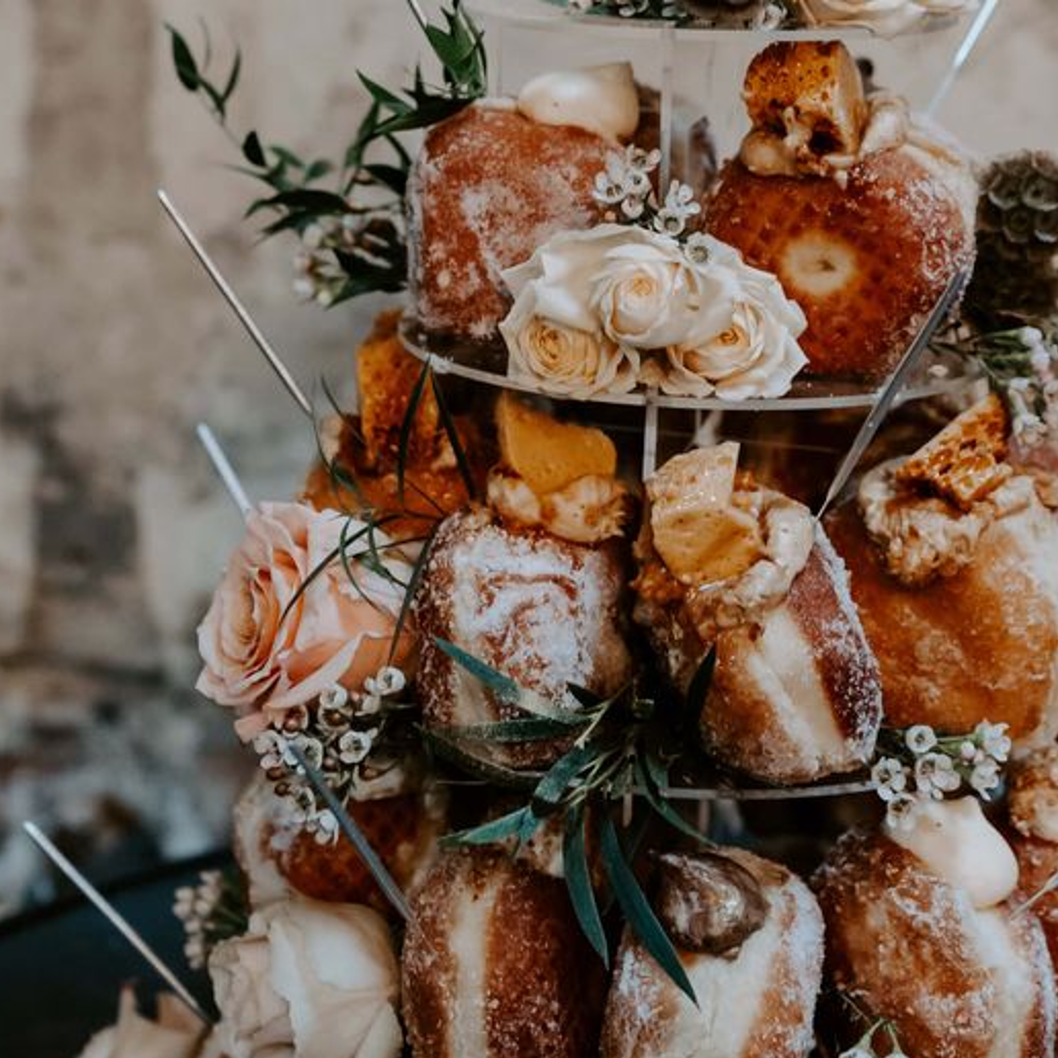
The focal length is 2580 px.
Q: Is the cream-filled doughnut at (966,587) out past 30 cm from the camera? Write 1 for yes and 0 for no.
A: 1
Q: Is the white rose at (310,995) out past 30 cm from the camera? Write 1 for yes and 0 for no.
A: 1
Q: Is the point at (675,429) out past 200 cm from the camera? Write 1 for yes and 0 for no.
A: 0
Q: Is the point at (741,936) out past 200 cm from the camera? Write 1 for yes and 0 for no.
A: 0
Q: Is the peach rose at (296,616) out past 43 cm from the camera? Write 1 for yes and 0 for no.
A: 1
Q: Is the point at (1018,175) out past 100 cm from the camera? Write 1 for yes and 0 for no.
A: 0
